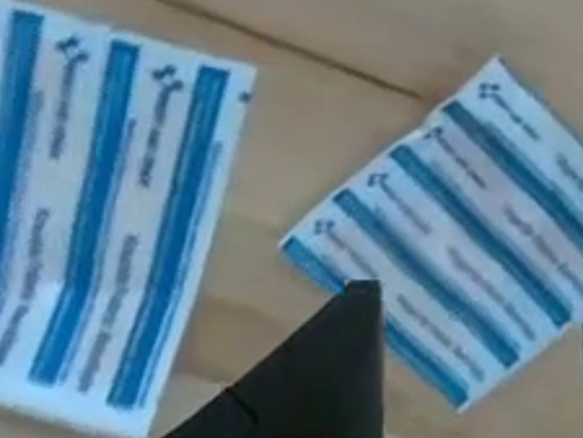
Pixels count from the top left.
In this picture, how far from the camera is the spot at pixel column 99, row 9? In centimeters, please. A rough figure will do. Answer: Estimated at 18 cm.
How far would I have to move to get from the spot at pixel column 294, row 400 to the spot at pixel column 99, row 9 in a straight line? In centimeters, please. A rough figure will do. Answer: Approximately 12 cm.
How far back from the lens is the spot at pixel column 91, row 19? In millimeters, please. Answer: Maybe 176 mm.
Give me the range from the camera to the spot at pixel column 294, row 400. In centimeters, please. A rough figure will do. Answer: About 8 cm from the camera.
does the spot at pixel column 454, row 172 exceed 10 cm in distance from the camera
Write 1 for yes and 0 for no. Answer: 1
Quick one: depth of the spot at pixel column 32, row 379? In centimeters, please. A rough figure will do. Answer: 21 cm, roughly.
